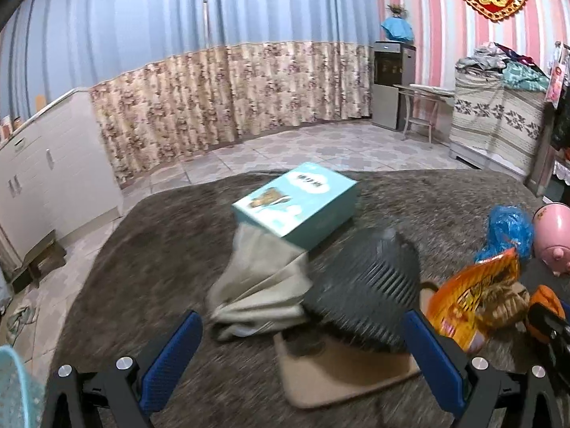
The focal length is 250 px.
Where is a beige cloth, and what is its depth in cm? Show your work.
Pixel: (257, 292)
Opposite edges: (243, 337), (285, 241)
Size in the image = sqrt((285 - 243)^2 + (337 - 241)^2) = 105 px
Real size: about 8.2 cm
Distance from the camera = focal length * real size / size in the image = 250 * 8.2 / 105 = 19.5 cm
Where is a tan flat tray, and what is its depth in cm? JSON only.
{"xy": [341, 376], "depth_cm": 15.1}
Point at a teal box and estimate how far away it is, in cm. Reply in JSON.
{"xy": [296, 204], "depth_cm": 22.6}
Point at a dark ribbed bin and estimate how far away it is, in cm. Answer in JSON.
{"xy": [371, 292], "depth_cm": 14.3}
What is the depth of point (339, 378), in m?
0.150
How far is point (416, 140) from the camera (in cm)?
206.5
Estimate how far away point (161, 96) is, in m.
1.497
